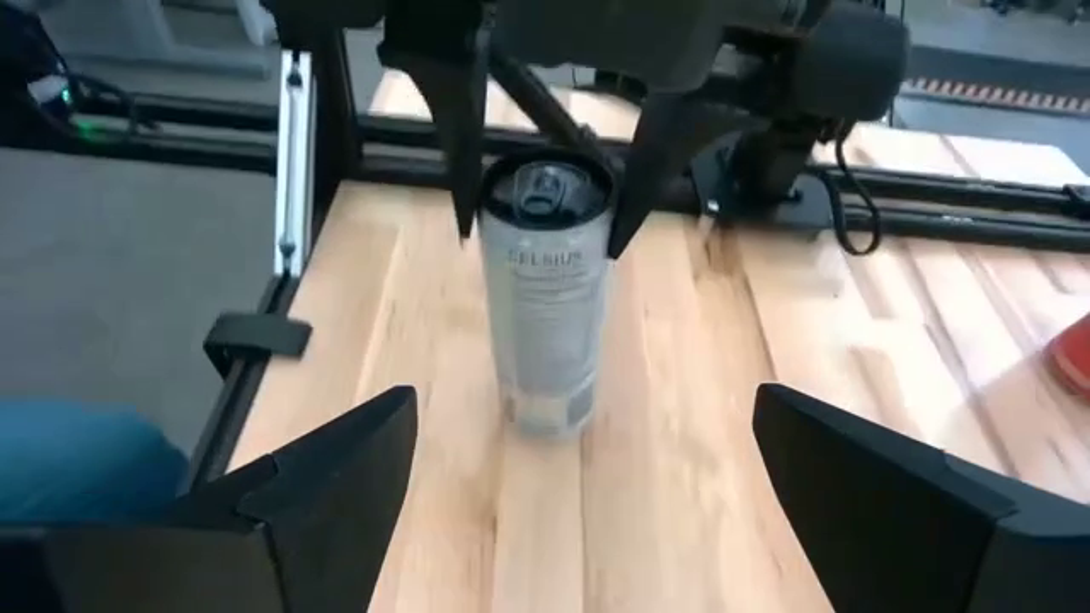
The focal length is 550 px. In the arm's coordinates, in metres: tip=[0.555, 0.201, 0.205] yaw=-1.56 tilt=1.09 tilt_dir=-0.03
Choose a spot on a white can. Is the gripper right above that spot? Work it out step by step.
White can: at (549, 290)
Spot straight below the gripper: below the image
Gap right in the image ≈ -0.001 m
Gap up in the image ≈ 0.095 m
Image right, in the arm's axes = (cos(yaw), sin(yaw)) = (cos(-1.56), sin(-1.56)) = (0.011, -1.000)
Image up, in the arm's axes = (-sin(yaw), cos(yaw)) = (1.000, 0.011)
Move = gap right * image right + gap up * image up = -0.001 * (0.011, -1.000) + 0.095 * (1.000, 0.011) = (0.095, 0.002) m
Target = tip + move = (0.555, 0.201) + (0.095, 0.002) = (0.650, 0.203) m
Length of the move = sqrt(0.095^2 + 0.002^2) = 0.095 m
Lined up (within 0.02 m)? 0.095 >= 0.02, so no
